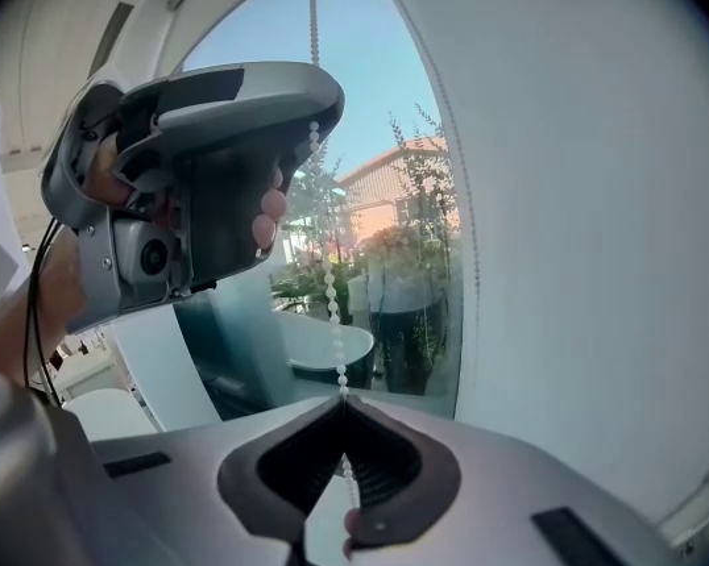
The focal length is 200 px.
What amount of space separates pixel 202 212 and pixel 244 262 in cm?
3.9

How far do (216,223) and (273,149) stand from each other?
0.053 meters

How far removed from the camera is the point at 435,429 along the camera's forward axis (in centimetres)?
6.5

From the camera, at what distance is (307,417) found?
7.4 cm

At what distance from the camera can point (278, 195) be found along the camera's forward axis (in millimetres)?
103

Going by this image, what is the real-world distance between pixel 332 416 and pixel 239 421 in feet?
0.140

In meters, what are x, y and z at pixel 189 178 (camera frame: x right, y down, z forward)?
(-0.092, -0.061, 0.086)

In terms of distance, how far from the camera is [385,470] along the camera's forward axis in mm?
67

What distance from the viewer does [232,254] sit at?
0.359ft

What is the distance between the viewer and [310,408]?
3.18 inches

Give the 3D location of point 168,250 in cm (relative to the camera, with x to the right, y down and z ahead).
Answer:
(-10.4, -2.0, 8.6)

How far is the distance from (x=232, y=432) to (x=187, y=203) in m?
0.120

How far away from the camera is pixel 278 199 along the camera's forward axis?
0.104m

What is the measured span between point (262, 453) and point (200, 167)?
0.139 metres

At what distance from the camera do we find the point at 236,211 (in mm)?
101

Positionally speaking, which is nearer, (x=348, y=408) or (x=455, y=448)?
(x=455, y=448)

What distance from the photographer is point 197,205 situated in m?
0.093

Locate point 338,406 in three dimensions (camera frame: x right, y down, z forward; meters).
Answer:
(-0.008, 0.061, 0.088)

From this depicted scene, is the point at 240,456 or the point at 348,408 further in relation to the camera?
the point at 348,408
